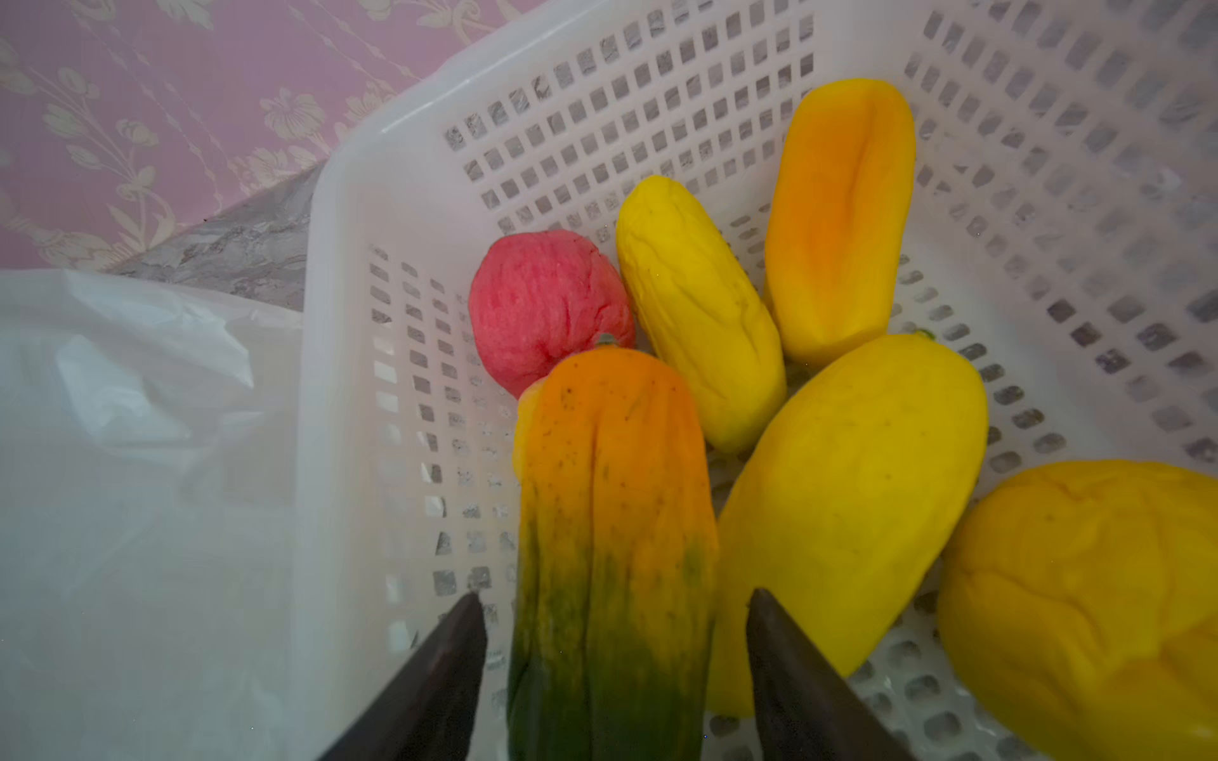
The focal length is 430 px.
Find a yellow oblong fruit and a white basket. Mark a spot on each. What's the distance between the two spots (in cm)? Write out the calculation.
Yellow oblong fruit: at (844, 191), depth ≈ 15.9 cm
White basket: at (1059, 262), depth ≈ 15.1 cm
Gap across the image ≈ 7.7 cm
Depth gap = 15.9 - 15.1 = 0.8 cm
Distance = √(gap across the image² + depth gap²) = √(7.7² + 0.8²) = 7.7 cm
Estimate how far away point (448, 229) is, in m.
0.19
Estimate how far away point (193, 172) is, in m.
0.39
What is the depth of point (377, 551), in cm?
10.6
